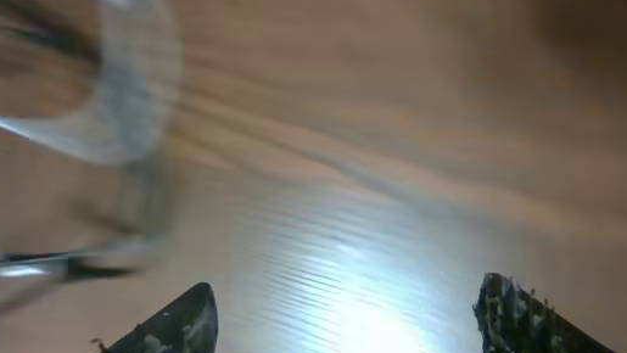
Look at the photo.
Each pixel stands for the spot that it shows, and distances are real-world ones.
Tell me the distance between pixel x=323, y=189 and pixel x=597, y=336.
It's about 15.0 centimeters.

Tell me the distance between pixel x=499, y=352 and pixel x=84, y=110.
It's about 29.9 centimeters.

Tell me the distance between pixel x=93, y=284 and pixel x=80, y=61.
It's about 16.2 centimeters.

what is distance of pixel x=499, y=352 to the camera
About 7.6 centimeters.

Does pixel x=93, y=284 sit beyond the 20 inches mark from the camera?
Nope.

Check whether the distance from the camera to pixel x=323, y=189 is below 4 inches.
Nope.

